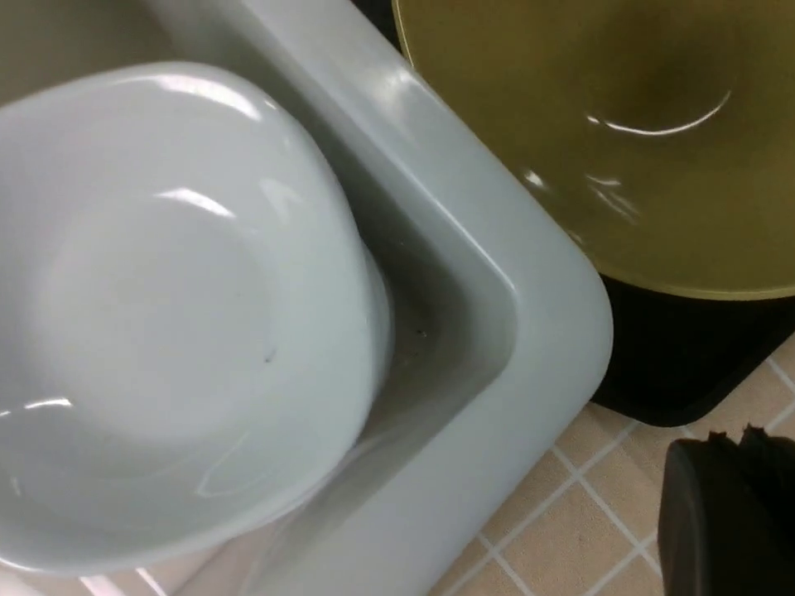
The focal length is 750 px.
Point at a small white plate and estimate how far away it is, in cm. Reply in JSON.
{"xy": [152, 309], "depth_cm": 21.5}
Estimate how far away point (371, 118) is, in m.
0.180
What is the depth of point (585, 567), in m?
0.311
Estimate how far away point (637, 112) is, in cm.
32.8
